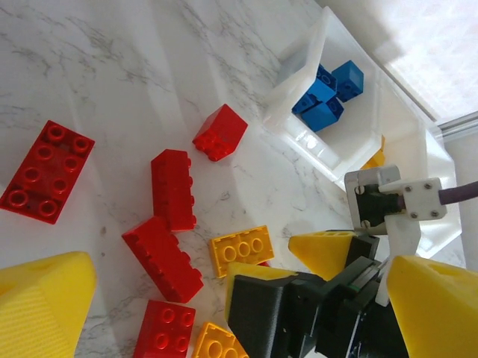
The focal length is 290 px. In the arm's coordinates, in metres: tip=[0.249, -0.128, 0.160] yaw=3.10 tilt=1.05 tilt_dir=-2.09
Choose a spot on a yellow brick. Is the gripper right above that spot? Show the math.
Yellow brick: pixel (249, 246)
Spot straight below the gripper: (108, 276)
Error right in the picture ≈ 0.113 m
Error up in the picture ≈ 0.030 m
Picture right, in the arm's axes = (cos(yaw), sin(yaw)) = (cos(3.10), sin(3.10)) = (-0.999, 0.042)
Picture up, in the arm's axes = (-sin(yaw), cos(yaw)) = (-0.042, -0.999)
Move = error right × picture right + error up × picture up = 0.113 × (-0.999, 0.042) + 0.030 × (-0.042, -0.999) = (-0.114, -0.025) m
New position = tip + move = (0.249, -0.128) + (-0.114, -0.025) = (0.135, -0.153) m
Length of the move = √((-0.114)² + (-0.025)²) = 0.117 m
Lined up (within 0.02 m)? 0.117 ≥ 0.02, so no
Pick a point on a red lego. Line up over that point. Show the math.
Red lego: pixel (37, 193)
Spot straight below the gripper: (108, 276)
Error right in the picture ≈ -0.055 m
Error up in the picture ≈ 0.046 m
Picture right, in the arm's axes = (cos(yaw), sin(yaw)) = (cos(3.10), sin(3.10)) = (-0.999, 0.042)
Picture up, in the arm's axes = (-sin(yaw), cos(yaw)) = (-0.042, -0.999)
Move = error right × picture right + error up × picture up = -0.055 × (-0.999, 0.042) + 0.046 × (-0.042, -0.999) = (0.053, -0.048) m
New position = tip + move = (0.249, -0.128) + (0.053, -0.048) = (0.302, -0.176) m
Length of the move = √(0.053² + (-0.048)²) = 0.072 m
Already lined up (within 0.02 m)? 0.072 ≥ 0.02, so no
